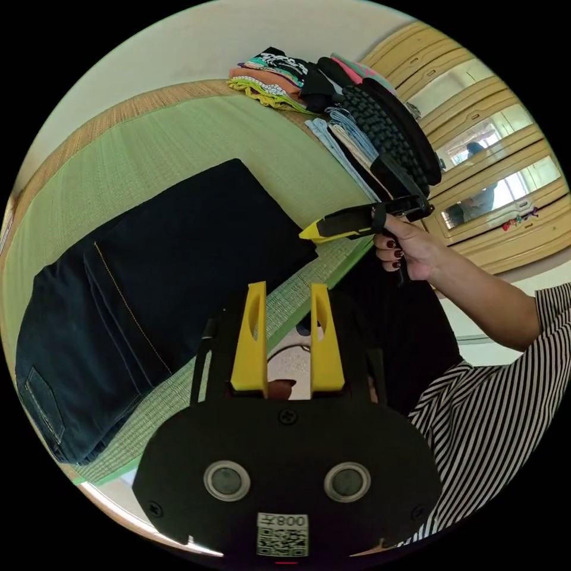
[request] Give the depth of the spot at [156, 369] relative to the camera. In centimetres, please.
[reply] Approximately 18.7 cm
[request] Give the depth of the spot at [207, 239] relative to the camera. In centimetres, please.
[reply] Approximately 25.1 cm
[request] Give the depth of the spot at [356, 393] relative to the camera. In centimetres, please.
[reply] Approximately 5.8 cm
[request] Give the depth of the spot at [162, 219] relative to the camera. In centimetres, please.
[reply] Approximately 22.7 cm
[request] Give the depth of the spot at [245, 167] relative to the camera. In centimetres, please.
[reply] Approximately 30.1 cm
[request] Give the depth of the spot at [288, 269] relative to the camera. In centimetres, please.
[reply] Approximately 29.9 cm
